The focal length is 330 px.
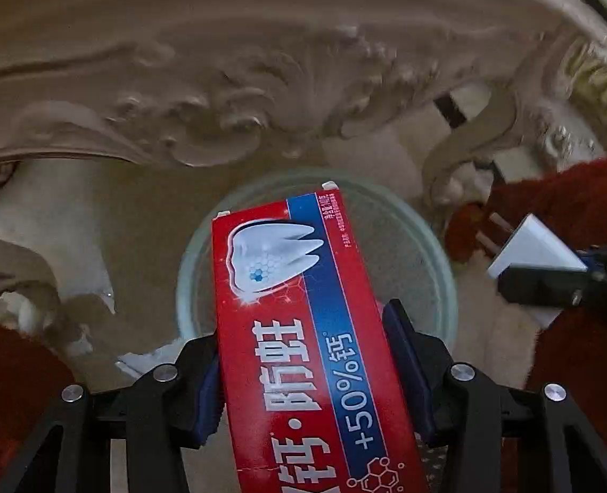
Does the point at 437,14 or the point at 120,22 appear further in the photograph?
the point at 437,14

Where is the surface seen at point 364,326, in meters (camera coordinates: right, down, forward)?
(0.016, 0.021, 0.081)

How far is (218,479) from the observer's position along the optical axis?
38.6 centimetres

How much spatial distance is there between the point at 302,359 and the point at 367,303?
22 mm

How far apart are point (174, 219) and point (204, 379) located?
46.4cm

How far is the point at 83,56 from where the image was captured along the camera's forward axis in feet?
0.368

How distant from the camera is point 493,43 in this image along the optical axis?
0.223 meters

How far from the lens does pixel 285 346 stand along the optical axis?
0.254ft

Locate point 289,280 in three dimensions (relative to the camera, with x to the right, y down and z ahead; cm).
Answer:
(-0.4, 0.9, 8.7)

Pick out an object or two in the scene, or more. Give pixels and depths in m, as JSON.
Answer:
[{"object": "red toothpaste box", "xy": [314, 367], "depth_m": 0.075}]

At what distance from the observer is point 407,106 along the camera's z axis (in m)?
0.263

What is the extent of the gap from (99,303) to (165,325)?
0.376 ft

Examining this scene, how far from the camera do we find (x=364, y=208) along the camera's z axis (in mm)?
330

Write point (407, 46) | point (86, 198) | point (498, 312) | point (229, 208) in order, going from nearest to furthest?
point (407, 46) < point (229, 208) < point (86, 198) < point (498, 312)

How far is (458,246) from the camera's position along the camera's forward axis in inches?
20.83

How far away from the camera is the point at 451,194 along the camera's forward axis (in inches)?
21.74

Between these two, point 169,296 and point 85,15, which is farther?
point 169,296

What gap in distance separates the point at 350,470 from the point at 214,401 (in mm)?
40
